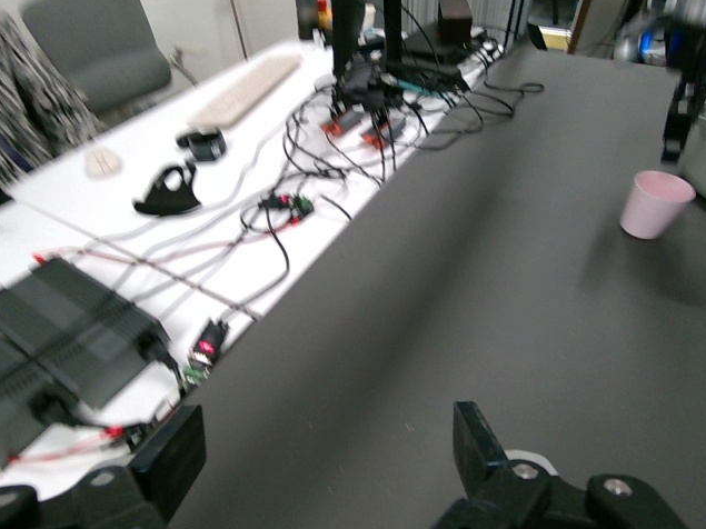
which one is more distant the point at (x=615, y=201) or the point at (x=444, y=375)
It's the point at (x=615, y=201).
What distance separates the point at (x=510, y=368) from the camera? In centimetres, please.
The point at (x=510, y=368) sits about 52.3 centimetres away.
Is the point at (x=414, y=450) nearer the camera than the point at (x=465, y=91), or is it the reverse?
That would be the point at (x=414, y=450).
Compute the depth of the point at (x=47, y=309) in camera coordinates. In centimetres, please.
About 56.6 centimetres from the camera.
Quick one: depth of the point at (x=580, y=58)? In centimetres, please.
About 118.8 centimetres.
